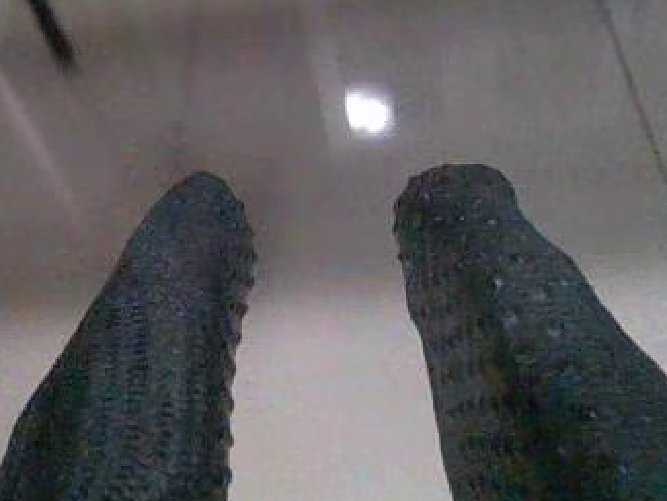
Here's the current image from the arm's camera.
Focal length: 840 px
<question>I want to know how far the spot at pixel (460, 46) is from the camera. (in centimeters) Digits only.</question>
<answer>103.4</answer>
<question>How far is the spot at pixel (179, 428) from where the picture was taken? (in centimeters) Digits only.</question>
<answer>6.3</answer>
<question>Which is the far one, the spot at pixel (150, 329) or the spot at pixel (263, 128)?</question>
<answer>spot at pixel (263, 128)</answer>
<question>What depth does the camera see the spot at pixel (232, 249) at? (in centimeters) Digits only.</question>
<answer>8.1</answer>
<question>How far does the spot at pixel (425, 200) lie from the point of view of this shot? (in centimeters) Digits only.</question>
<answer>9.8</answer>
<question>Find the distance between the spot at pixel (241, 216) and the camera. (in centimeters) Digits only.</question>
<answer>8.7</answer>
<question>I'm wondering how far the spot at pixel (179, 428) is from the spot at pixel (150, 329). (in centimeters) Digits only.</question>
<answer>0.9</answer>
